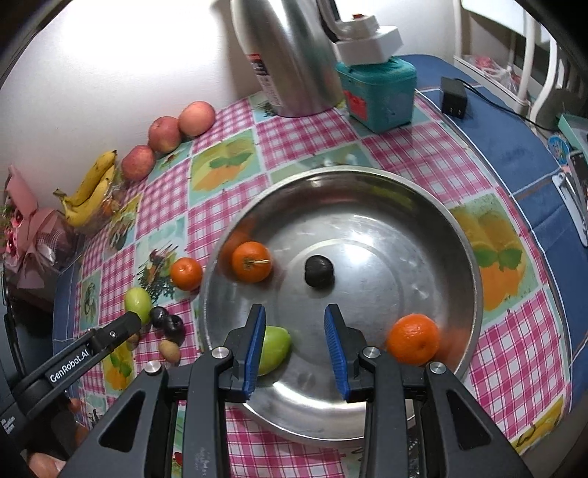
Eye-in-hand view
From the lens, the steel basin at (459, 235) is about 14.1 cm away.
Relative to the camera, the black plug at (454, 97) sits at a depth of 19.0 cm.
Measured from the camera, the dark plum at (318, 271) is 17.9 cm away.
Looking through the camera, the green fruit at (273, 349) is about 15.9 cm away.
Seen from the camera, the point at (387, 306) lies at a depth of 17.1 cm.
